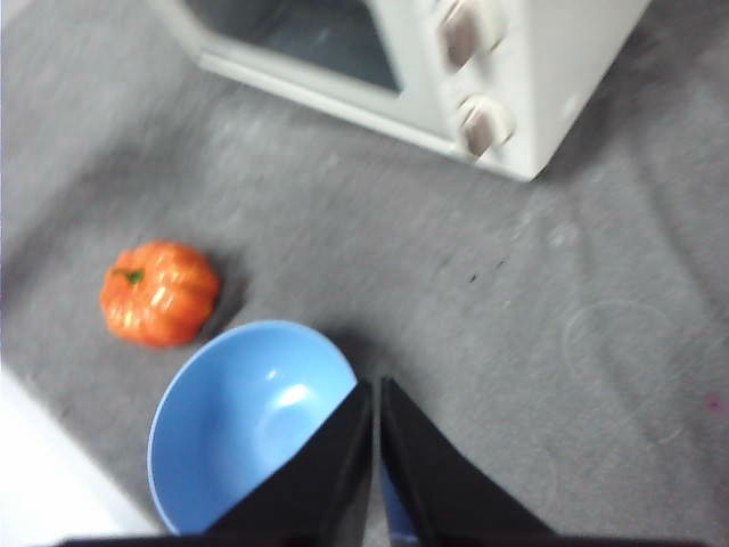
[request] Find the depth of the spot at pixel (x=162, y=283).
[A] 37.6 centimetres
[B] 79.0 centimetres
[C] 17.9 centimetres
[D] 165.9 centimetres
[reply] [A] 37.6 centimetres
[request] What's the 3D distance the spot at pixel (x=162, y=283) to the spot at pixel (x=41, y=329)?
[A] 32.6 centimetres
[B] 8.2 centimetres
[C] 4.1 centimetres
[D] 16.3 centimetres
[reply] [D] 16.3 centimetres
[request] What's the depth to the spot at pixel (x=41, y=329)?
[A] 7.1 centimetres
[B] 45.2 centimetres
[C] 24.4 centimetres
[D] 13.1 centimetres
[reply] [B] 45.2 centimetres
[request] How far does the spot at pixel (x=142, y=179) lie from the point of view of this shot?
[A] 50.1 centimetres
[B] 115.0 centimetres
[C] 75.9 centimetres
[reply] [A] 50.1 centimetres
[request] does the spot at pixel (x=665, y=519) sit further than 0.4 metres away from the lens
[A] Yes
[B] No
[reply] [B] No
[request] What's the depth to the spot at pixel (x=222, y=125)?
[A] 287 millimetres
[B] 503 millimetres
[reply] [B] 503 millimetres
